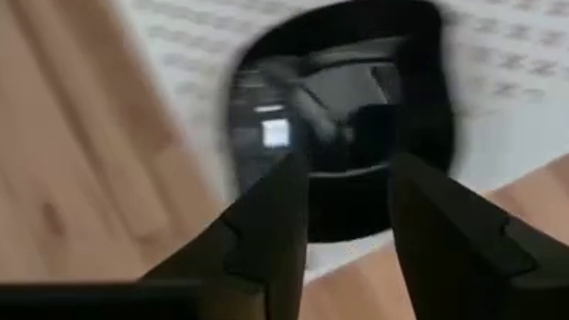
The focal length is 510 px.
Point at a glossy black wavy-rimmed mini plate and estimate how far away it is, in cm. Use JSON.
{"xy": [339, 99], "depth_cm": 18.3}
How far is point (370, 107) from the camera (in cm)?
18.0
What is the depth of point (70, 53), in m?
0.439
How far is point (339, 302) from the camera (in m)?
0.358
